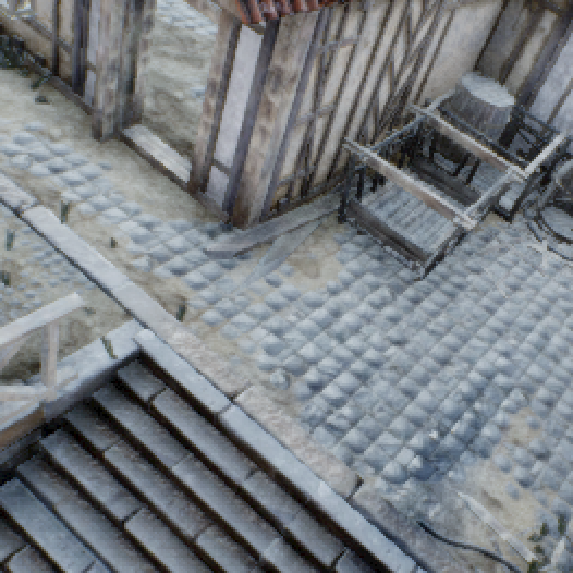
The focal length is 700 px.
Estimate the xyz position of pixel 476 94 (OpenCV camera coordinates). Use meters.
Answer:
(2.86, -2.86, 10.12)

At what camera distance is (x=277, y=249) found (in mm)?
8435

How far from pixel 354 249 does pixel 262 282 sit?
1451 mm

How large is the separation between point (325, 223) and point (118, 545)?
4530mm

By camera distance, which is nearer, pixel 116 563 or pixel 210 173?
pixel 116 563

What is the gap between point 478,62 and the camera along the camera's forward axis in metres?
11.0

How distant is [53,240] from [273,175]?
244cm

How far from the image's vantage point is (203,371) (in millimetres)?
6925

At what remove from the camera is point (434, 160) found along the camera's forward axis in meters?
10.6

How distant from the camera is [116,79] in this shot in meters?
8.57

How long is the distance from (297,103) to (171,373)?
3.10m

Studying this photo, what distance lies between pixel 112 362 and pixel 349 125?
13.7 feet

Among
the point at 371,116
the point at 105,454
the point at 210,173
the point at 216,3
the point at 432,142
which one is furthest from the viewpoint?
the point at 432,142

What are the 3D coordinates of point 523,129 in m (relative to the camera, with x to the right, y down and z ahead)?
(3.86, -2.53, 10.82)

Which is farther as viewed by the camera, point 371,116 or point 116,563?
point 371,116

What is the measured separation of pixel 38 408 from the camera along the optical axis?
249 inches

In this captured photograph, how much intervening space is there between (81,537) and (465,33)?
8.14 meters

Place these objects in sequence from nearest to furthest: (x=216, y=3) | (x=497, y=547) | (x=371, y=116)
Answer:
(x=497, y=547)
(x=216, y=3)
(x=371, y=116)

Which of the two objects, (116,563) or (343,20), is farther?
(343,20)

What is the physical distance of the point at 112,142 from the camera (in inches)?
360

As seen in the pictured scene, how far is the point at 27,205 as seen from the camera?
26.0 ft

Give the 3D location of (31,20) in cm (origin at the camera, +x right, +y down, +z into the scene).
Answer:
(-314, -336, 936)

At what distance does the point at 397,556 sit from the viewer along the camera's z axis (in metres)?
6.04
